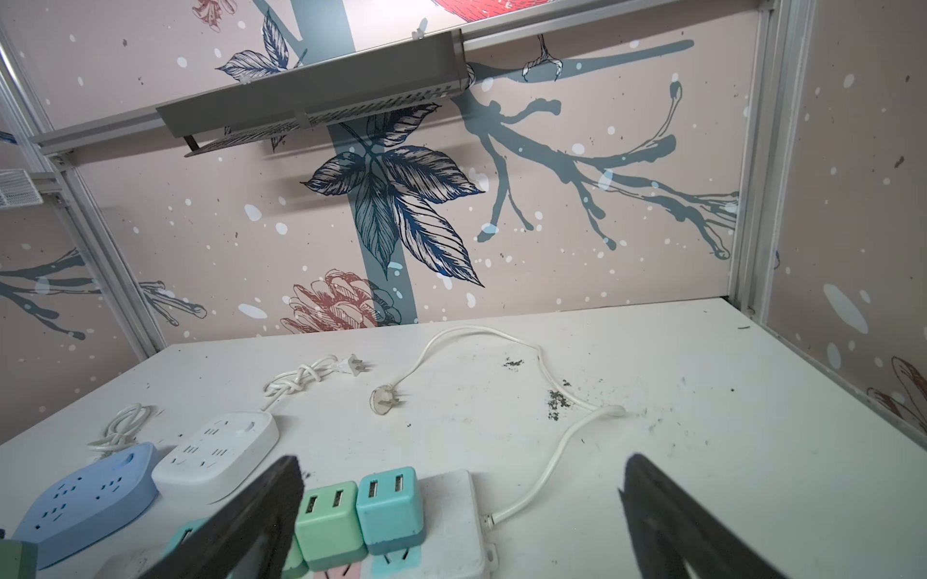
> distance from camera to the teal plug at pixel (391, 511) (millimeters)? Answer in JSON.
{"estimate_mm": 218}
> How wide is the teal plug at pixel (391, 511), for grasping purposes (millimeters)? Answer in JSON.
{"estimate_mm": 43}
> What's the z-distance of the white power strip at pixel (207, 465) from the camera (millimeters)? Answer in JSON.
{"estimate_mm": 339}
